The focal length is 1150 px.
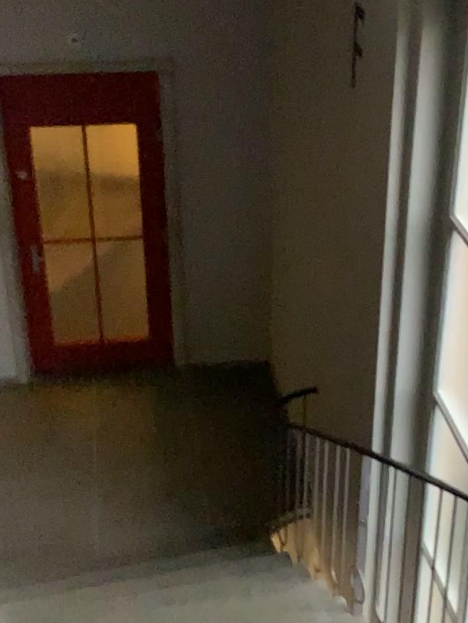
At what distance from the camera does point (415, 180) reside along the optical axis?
4.80 metres

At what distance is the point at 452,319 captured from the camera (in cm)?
464

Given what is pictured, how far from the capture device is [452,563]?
4188 millimetres

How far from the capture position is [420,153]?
4774 millimetres
